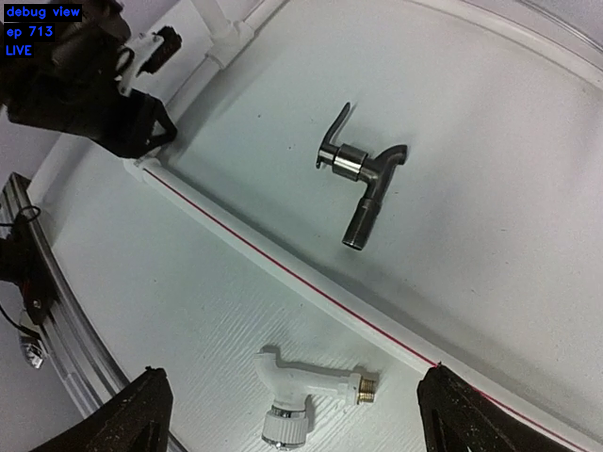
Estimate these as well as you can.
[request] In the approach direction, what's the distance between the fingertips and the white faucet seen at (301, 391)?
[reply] 9.9 cm
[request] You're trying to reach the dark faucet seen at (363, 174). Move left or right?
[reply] Right
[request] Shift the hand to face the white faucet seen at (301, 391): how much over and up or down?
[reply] Right: 0.4 cm / down: 14.6 cm
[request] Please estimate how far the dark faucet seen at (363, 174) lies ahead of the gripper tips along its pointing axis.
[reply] 21.5 cm
